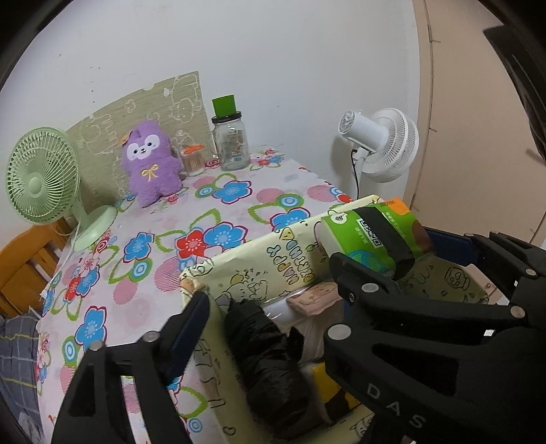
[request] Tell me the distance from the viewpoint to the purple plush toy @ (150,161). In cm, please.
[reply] roughly 40.1 centimetres
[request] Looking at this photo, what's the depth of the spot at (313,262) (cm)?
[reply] roughly 19.6 centimetres
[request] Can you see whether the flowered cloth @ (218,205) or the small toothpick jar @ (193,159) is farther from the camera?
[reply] the small toothpick jar
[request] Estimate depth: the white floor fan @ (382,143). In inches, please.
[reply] roughly 23.0 inches
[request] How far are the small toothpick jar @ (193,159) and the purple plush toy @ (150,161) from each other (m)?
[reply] roughly 0.116 metres
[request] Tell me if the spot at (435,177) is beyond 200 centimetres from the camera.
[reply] nope
